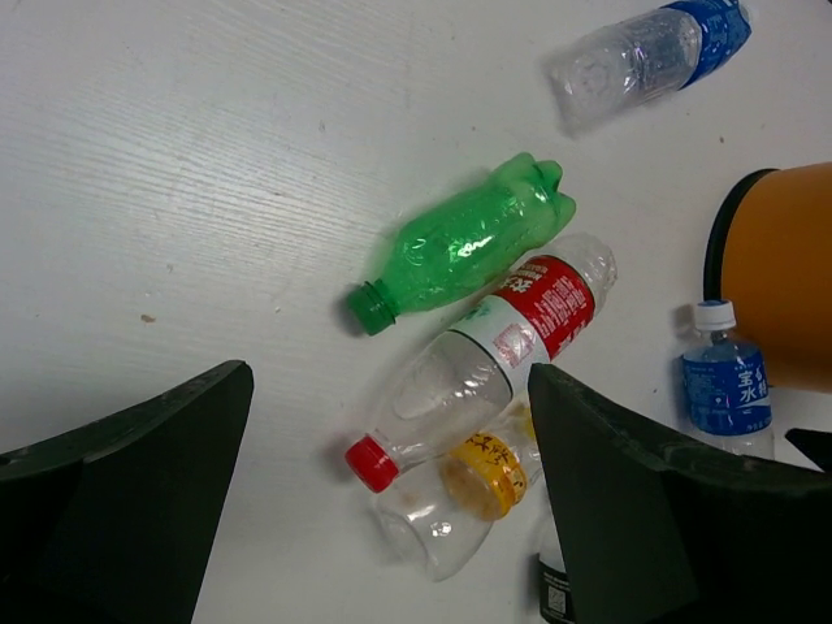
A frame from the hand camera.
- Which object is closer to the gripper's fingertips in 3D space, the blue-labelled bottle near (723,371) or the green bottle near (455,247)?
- the green bottle
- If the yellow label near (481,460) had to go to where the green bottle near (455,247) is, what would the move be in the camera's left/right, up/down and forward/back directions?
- 1.9 cm to the left / 13.5 cm up / 1.9 cm back
